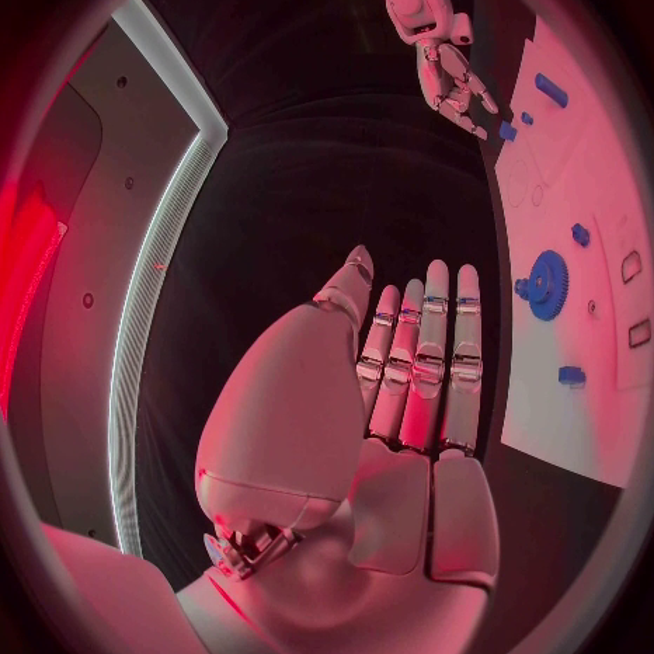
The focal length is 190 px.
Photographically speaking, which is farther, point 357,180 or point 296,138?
point 296,138

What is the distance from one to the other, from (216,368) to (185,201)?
42.08 inches

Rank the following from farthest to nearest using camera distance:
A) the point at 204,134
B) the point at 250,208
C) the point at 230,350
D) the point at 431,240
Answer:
the point at 204,134, the point at 250,208, the point at 230,350, the point at 431,240

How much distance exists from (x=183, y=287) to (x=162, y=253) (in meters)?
0.357

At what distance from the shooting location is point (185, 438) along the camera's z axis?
0.654 meters

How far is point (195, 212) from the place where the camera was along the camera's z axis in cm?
102.4

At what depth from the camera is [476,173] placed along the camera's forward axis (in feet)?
1.741

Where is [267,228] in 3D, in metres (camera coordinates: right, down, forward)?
(-0.253, -0.336, 0.753)

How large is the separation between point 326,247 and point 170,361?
878 mm

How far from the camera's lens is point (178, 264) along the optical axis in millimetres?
937

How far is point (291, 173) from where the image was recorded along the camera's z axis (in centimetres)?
80.1

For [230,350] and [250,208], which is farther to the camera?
[250,208]

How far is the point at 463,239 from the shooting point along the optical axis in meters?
0.501

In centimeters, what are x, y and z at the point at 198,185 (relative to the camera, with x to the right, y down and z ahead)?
(-95.1, -83.0, 108.5)

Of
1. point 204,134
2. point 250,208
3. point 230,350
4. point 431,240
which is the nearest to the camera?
point 431,240

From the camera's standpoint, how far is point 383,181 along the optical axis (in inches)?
25.01

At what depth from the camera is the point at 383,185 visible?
0.630 meters

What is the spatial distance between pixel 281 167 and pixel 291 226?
0.369 meters

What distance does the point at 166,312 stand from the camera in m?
0.876

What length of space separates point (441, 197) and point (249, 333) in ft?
2.615

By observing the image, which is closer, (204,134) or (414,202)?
(414,202)

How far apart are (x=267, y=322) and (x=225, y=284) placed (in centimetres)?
29.1

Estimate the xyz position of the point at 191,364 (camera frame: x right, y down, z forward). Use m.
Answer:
(-0.600, 0.134, 0.725)
